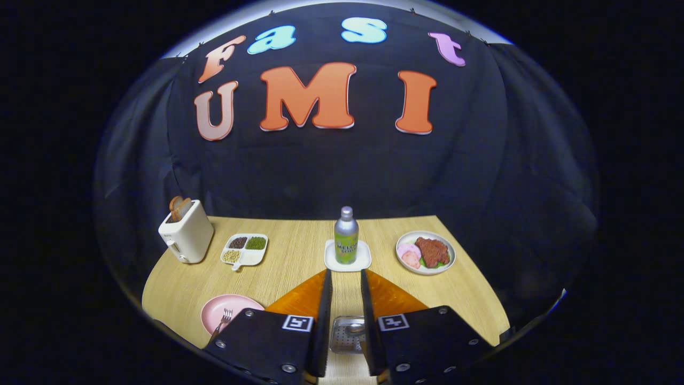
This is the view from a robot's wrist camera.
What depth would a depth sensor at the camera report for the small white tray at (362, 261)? 0.465 meters
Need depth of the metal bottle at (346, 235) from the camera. 0.388 meters
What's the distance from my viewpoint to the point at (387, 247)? 0.518 meters
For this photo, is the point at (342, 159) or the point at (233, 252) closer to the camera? The point at (233, 252)
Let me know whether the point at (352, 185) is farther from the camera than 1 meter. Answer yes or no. No
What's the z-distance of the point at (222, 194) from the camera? 0.770 meters
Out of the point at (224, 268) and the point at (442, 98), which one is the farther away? The point at (442, 98)
